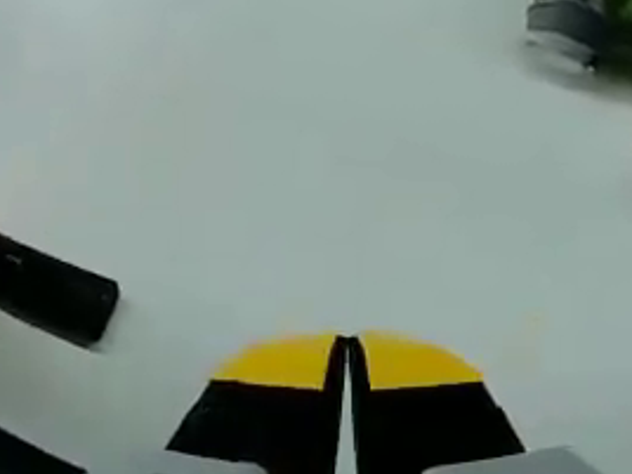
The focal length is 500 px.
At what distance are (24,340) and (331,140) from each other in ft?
0.836

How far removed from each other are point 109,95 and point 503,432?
0.374m

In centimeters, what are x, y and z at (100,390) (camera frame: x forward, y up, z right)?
(23.8, -8.6, -11.2)

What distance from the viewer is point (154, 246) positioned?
294 mm

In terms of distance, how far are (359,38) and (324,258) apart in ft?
0.833

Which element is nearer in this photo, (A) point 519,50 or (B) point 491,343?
(B) point 491,343

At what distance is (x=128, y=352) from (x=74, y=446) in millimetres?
63

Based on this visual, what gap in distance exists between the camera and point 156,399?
24.1 centimetres

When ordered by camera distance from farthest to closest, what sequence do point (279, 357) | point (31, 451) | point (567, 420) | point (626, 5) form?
point (626, 5)
point (567, 420)
point (31, 451)
point (279, 357)

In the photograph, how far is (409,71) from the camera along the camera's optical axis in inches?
17.00

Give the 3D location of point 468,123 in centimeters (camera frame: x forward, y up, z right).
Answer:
(40.0, 9.3, 12.9)

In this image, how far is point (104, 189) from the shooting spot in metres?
0.310

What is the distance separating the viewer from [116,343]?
25.5cm

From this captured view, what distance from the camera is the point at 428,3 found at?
517mm

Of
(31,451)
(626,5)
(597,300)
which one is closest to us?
(31,451)

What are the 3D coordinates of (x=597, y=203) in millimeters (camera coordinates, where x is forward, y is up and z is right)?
(363, 16, 230)

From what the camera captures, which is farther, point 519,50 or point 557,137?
point 519,50

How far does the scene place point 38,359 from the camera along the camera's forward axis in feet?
0.782

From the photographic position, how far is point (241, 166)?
0.340 m

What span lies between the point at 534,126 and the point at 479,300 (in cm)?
20.0

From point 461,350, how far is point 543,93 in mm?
300

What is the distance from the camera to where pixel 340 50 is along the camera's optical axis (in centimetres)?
43.6

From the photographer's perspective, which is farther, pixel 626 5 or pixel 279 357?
pixel 626 5
